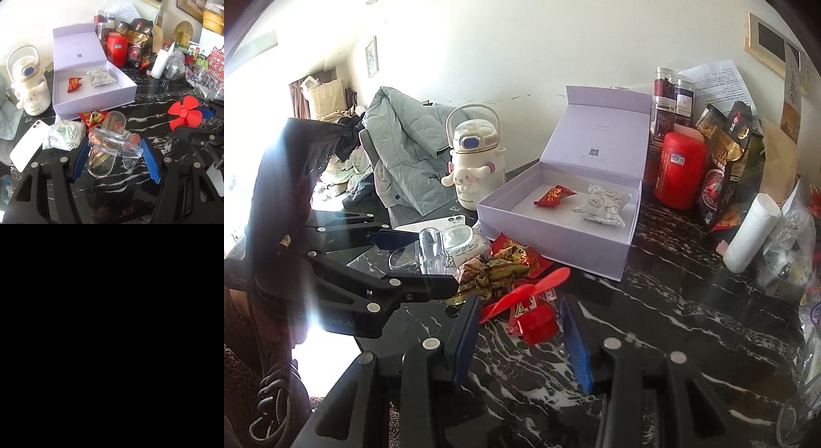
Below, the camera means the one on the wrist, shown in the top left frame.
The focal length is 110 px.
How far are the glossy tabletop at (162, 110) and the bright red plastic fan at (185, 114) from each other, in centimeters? It comes to 19.9 cm.
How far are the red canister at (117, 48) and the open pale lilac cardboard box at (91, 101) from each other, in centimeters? It comes to 33.0 cm.
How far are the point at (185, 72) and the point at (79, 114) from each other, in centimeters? It comes to 50.8 cm.
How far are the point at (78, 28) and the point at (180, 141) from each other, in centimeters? It comes to 62.5 cm.
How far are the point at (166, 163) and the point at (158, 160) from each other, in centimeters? It comes to 0.8 cm.
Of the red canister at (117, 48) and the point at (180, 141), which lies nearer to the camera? The point at (180, 141), I think.
